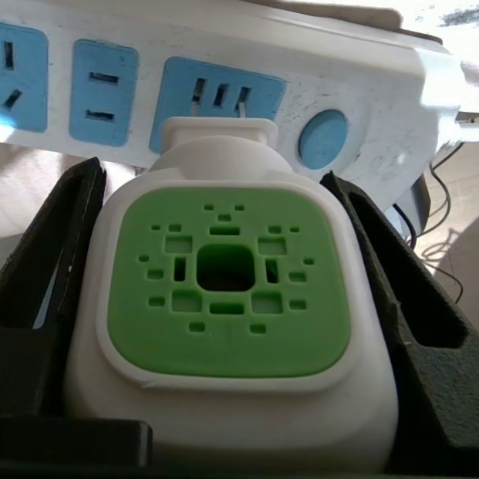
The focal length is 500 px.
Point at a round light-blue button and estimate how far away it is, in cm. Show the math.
Location: (322, 139)
Opposite edges: (306, 166), (339, 111)
Size in pixels = √((339 − 306)² + (166 − 111)²) = 64 px
Real size ≈ 2.1 cm
Distance from the camera = focal length × real size / size in pixels = 500 × 2.1 / 64 = 16.4 cm
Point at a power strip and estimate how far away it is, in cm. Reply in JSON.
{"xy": [136, 69], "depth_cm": 15.0}
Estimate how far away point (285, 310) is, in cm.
7.5
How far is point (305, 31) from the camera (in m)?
0.150
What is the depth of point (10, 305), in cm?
8.6
